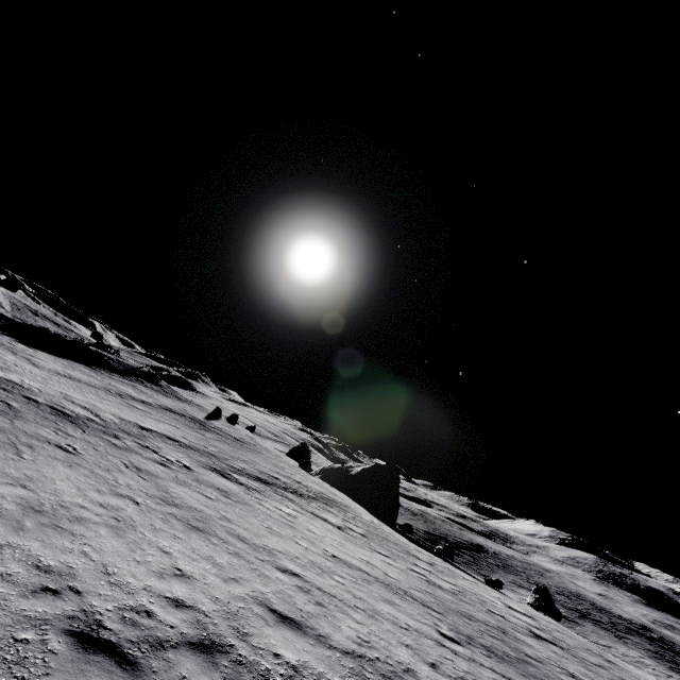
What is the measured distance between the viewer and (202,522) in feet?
36.9

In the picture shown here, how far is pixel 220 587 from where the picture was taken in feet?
26.2

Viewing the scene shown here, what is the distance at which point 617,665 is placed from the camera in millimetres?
16828

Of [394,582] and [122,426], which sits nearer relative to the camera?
[394,582]

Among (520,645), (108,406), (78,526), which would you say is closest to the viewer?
(78,526)

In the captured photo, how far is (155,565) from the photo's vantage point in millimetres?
7613

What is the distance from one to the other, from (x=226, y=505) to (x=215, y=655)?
28.9ft

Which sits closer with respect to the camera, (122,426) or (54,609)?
(54,609)

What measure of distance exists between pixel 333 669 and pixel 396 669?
2.09 metres

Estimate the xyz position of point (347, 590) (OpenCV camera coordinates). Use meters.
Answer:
(0.26, 8.27, 11.24)

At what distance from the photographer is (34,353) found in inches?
1270

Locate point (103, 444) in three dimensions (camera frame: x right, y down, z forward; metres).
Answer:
(-10.09, 4.47, 14.52)

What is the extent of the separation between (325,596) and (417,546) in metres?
19.3

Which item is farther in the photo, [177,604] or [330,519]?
[330,519]

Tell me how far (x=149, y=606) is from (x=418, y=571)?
15401 mm

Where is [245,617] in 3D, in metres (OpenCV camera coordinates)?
(-2.01, 5.94, 7.27)

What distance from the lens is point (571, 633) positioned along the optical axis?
19.9 metres

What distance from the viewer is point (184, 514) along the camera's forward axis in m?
11.1

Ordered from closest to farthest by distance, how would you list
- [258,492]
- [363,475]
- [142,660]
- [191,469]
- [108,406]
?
[142,660] < [191,469] < [258,492] < [108,406] < [363,475]

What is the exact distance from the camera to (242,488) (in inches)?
716

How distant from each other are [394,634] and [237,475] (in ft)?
44.2

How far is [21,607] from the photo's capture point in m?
5.03

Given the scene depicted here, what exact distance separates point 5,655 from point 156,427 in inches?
847
